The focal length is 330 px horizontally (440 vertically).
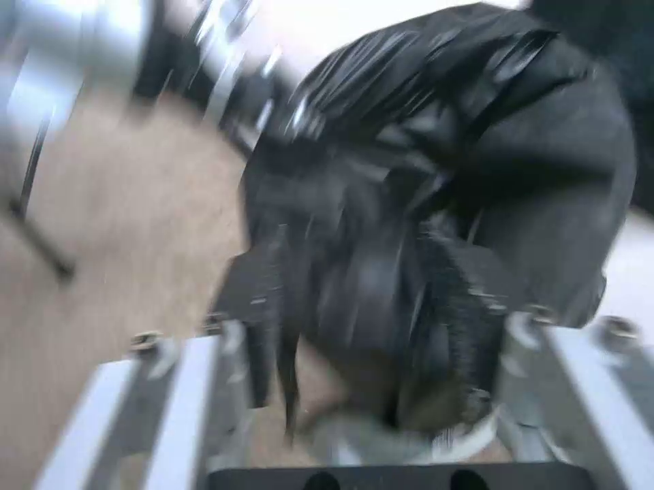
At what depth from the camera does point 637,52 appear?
0.38 meters

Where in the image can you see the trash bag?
(477, 157)

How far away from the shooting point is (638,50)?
380mm
